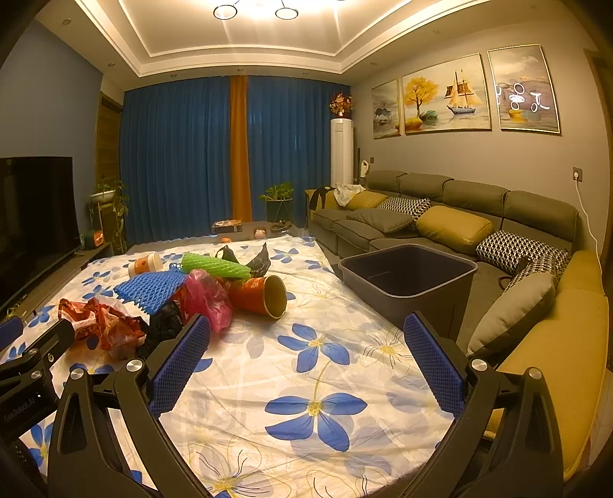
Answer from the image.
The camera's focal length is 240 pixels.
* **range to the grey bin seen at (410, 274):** 55 centimetres
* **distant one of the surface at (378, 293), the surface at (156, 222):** the surface at (156, 222)
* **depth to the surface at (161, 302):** 25 centimetres
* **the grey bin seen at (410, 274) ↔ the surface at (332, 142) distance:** 323 centimetres
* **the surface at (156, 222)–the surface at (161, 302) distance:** 336 centimetres
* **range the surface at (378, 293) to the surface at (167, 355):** 33 centimetres
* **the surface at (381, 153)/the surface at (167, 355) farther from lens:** the surface at (381, 153)
